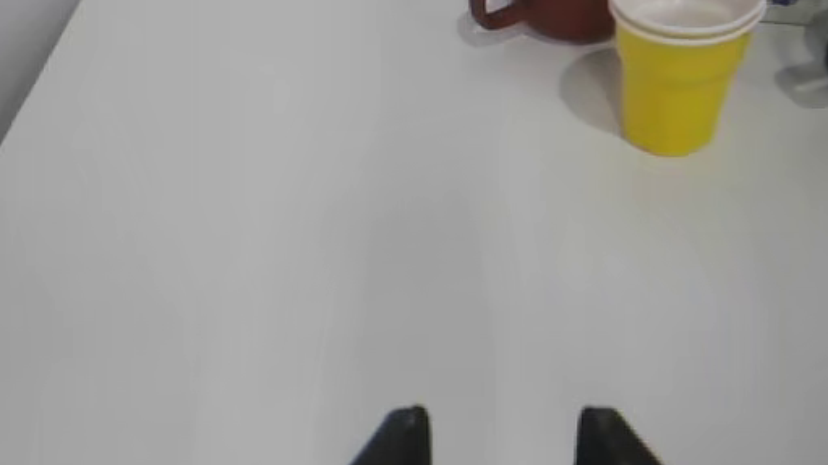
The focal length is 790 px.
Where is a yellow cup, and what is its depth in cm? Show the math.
Location: (684, 49)
Edges: (618, 51), (746, 51)
Apparent span = 746 - 618 = 128 px
True span ≈ 5.9 cm
Depth = focal length * true span / apparent span = 790 * 5.9 / 128 = 36.4 cm
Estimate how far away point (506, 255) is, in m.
0.374
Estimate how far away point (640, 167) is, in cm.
40.8
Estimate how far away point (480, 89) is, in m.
0.458
